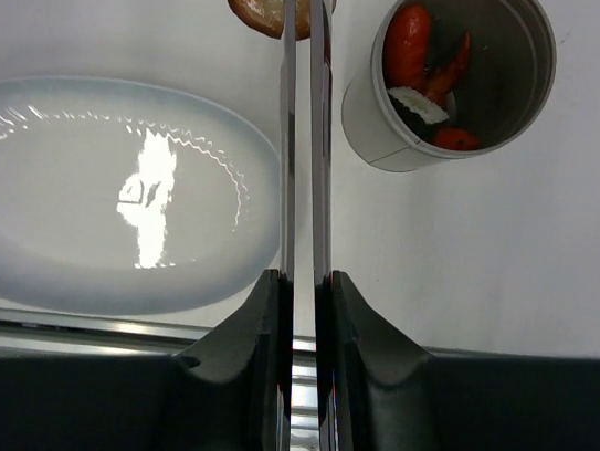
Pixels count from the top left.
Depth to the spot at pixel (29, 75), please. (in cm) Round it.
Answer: 38 cm.
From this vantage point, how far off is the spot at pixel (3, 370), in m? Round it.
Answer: 0.03 m.
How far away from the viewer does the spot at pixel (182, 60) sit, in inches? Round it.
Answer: 15 in.
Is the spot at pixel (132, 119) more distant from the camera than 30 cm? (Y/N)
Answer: Y.
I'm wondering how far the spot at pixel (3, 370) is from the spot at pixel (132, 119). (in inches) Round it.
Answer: 15 in.
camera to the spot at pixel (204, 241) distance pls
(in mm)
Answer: 387 mm.
